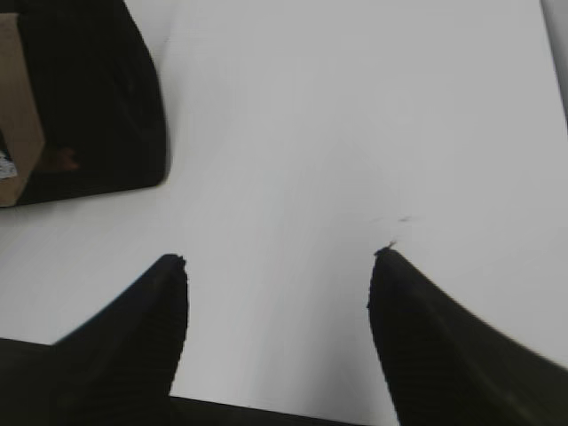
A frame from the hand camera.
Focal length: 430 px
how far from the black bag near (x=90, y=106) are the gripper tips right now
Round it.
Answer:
27 centimeters
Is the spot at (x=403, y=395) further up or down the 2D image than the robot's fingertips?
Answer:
down
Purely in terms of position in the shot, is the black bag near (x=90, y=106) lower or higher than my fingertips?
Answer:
higher
